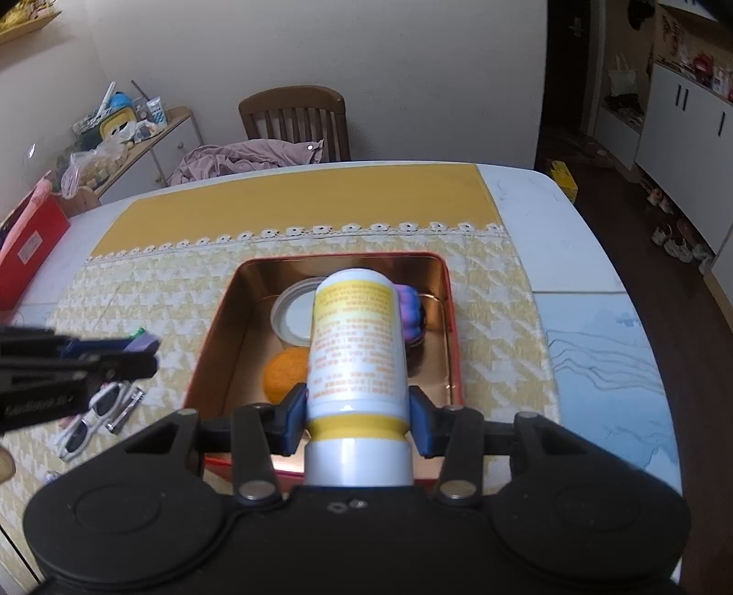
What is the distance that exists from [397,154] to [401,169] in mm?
775

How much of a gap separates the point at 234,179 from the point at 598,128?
2956 millimetres

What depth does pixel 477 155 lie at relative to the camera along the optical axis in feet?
3.741

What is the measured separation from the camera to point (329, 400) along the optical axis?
11.6 cm

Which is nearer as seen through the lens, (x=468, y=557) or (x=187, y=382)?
(x=468, y=557)

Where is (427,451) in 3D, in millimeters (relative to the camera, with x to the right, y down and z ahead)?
(21, 43, 98)

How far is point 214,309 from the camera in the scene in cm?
35.5

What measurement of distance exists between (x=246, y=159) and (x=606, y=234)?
5.754 ft

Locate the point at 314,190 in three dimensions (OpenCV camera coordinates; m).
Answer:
(-0.065, -0.182, 0.482)

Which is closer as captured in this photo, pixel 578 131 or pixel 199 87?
pixel 199 87

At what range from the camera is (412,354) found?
0.936 feet

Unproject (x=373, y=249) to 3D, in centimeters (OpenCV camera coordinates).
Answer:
(1.6, -7.1, 38.1)

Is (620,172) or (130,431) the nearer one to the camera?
(130,431)

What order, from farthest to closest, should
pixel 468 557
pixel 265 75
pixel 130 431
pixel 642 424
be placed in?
1. pixel 265 75
2. pixel 130 431
3. pixel 642 424
4. pixel 468 557

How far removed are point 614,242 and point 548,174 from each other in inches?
21.31

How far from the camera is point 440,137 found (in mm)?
1103

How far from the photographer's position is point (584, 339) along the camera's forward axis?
10.88 inches

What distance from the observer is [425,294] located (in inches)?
12.17

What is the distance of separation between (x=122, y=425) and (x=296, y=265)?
0.795ft

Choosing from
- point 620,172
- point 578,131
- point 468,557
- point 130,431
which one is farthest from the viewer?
point 578,131

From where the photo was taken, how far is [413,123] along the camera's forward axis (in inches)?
42.14

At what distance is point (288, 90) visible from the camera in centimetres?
93.1

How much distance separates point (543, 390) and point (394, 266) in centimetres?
16.7
